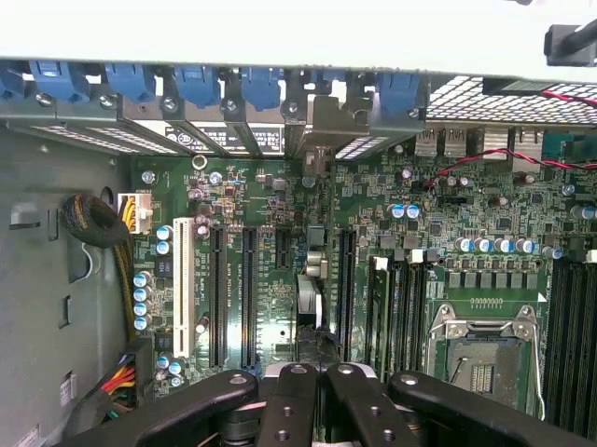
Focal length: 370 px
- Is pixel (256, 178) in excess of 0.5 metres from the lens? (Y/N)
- N.
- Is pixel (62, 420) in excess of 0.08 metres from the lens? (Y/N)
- Y.
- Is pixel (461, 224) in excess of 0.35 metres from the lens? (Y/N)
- N.
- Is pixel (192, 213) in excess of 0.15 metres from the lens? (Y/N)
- Y.
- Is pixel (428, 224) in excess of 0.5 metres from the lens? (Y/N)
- N.
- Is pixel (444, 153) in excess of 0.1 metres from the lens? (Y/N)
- Y.
